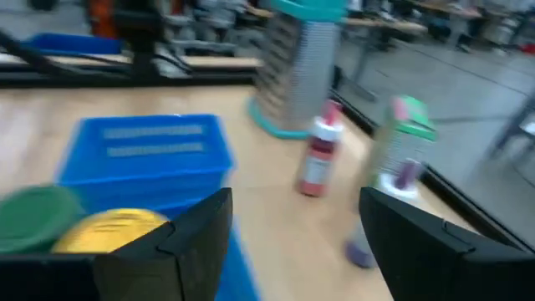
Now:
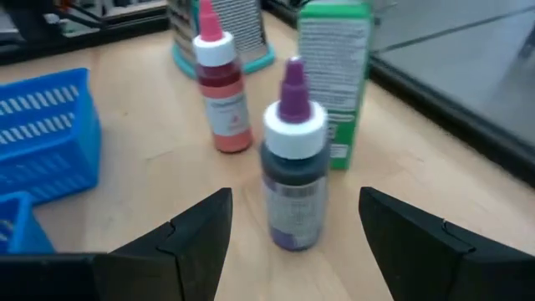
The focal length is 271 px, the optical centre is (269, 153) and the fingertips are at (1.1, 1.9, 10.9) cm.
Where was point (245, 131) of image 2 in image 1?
[323, 183]
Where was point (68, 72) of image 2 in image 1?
[206, 115]
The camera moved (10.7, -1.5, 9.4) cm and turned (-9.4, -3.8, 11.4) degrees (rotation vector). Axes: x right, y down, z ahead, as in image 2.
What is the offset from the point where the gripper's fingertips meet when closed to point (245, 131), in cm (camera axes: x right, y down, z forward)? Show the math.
In image 1: (323, 183)
Lens distortion: small
With the camera's turn undone = (323, 183) rotated by (9.4, 3.8, -11.4) degrees = (342, 126)
Disparity in x = 342 − 245 = 97 px
Pixels from centre = 342 − 269 = 73 px
Depth = (focal length × move right − pixels from centre × move ahead) / disparity = (271 × 10.7 − 73 × 9.4) / 97 = (2899.7 − 686.2) / 97 = 2213.5 / 97 = 22.8 cm
Right of the camera = (x − centre x) × depth / focal length = (245 − 269) × 22.8 / 271 = -2.0 cm
Down from the camera = (y − centre y) × depth / focal length = (131 − 153) × 22.8 / 271 = -1.9 cm
Offset = (right, down, depth) − fingertips = (-2.0, -1.9, 22.8) − (1.1, 1.9, 10.9) = (-3.1, -3.8, 11.9) cm
Is that point where the fingertips would close? no
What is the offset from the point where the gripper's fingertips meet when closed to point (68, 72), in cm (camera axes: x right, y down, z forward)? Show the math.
In image 1: (206, 115)
Lens distortion: small
With the camera's turn undone = (206, 115) rotated by (9.4, 3.8, -11.4) degrees = (212, 81)
Disparity in x = 212 − 68 = 144 px
Pixels from centre = 212 − 269 = -57 px
Depth = (focal length × move right − pixels from centre × move ahead) / disparity = (271 × 10.7 − (-57) × 9.4) / 144 = (2899.7 − (-535.8)) / 144 = 3435.5 / 144 = 23.9 cm
Right of the camera ≈ -18.0 cm
Down from the camera ≈ -7.3 cm
Offset = (right, down, depth) − fingertips = (-18.0, -7.3, 23.9) − (1.1, 1.9, 10.9) = (-19.1, -9.2, 13.0) cm
Is that point where the fingertips would close? no
